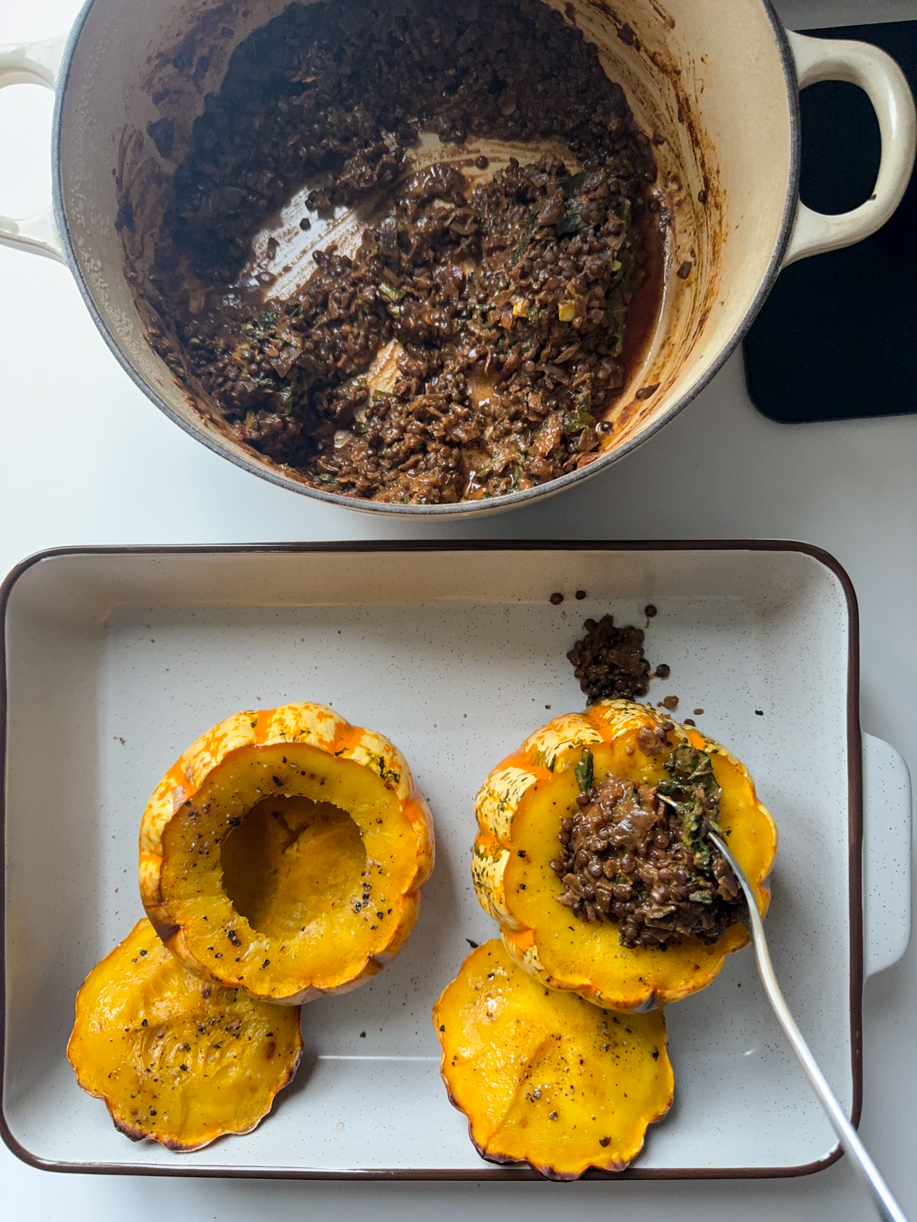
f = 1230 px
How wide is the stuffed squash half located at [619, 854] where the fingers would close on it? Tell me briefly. About 11.8cm across.
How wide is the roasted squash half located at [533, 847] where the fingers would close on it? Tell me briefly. About 11.7cm across.
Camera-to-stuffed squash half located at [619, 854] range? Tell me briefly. 46.5cm from the camera.
